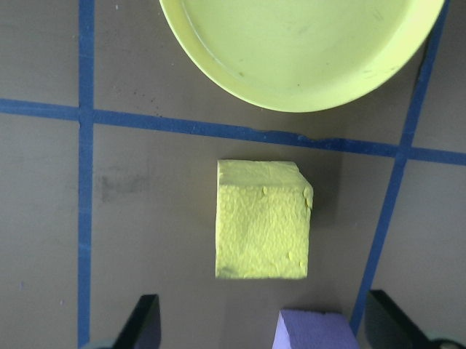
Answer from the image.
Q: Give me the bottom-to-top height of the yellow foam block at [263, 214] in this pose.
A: 6.5cm
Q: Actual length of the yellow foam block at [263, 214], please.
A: 8.1cm
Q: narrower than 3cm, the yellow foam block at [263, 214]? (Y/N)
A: N
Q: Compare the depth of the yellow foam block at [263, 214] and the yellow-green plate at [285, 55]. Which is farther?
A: the yellow-green plate
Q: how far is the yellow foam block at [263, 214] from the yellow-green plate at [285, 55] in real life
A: 11.1cm
